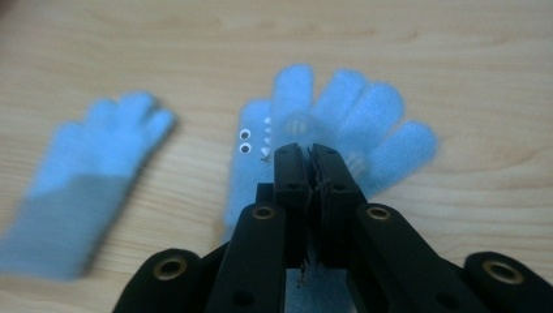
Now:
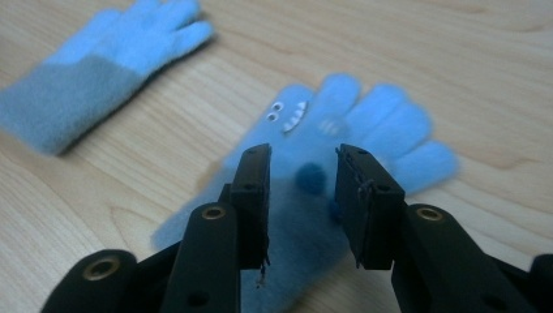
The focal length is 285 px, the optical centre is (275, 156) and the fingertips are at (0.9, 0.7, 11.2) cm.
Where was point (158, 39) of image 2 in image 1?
[130, 139]
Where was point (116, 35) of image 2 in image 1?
[88, 148]
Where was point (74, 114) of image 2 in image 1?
[83, 234]
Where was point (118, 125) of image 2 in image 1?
[124, 228]
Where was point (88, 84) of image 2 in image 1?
[85, 203]
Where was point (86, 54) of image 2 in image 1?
[69, 176]
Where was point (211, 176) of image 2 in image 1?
[219, 237]
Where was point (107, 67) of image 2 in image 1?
[96, 181]
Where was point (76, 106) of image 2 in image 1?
[81, 226]
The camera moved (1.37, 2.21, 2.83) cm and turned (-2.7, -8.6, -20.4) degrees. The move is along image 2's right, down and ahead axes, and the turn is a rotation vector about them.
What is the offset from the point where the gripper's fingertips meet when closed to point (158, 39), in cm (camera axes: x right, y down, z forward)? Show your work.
Match in image 1: (130, 139)
Lens distortion: small
Corrected for the turn = (130, 139) rotated by (2.7, 8.6, 20.4) degrees = (195, 87)
Shift in y = 87 − 39 = 48 px
Pixels from centre = 87 − 156 = -69 px
Depth = (focal length × move down − pixels from centre × move ahead) / shift = (285 × 2.21 − (-69) × 2.83) / 48 = (629.85 − (-195.27)) / 48 = 825.12 / 48 = 17.2 cm
Right of the camera = (x − centre x) × depth / focal length = (158 − 275) × 17.2 / 285 = -7.1 cm
Down from the camera = (y − centre y) × depth / focal length = (39 − 156) × 17.2 / 285 = -7.1 cm
From the fingertips = (right, down, depth) − fingertips = (-7.1, -7.1, 17.2) − (0.9, 0.7, 11.2) = (-8.0, -7.8, 6.0) cm
If I closed now, would that point be between the fingertips? no
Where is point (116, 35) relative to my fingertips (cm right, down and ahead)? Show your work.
Match in image 1: (88, 148)
Lens distortion: small
Corrected for the turn = (88, 148) rotated by (2.7, 8.6, 20.4) degrees = (158, 83)
Shift in y = 83 − 35 = 48 px
Pixels from centre = 83 − 156 = -73 px
Depth = (focal length × move down − pixels from centre × move ahead) / shift = (285 × 2.21 − (-73) × 2.83) / 48 = (629.85 − (-206.59)) / 48 = 836.44 / 48 = 17.4 cm
Right of the camera = (x − centre x) × depth / focal length = (116 − 275) × 17.4 / 285 = -9.7 cm
Down from the camera = (y − centre y) × depth / focal length = (35 − 156) × 17.4 / 285 = -7.4 cm
From the fingertips = (right, down, depth) − fingertips = (-9.7, -7.4, 17.4) − (0.9, 0.7, 11.2) = (-10.6, -8.1, 6.2) cm
If I closed now, would that point be between the fingertips? no
